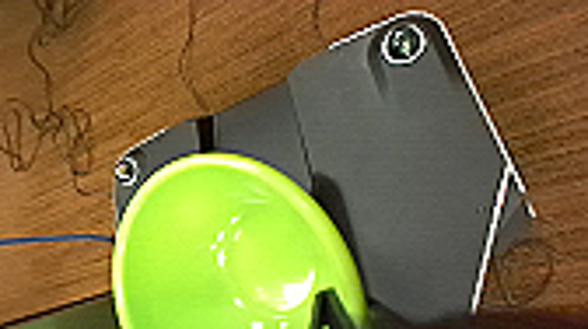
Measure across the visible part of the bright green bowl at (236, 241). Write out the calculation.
Real size ≈ 9.7 cm
Edges: (117, 241), (341, 241)
Size in pixels = 341 - 117 = 224 px
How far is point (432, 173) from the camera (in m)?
0.386
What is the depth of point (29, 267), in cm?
116.0
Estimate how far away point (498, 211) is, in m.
0.344
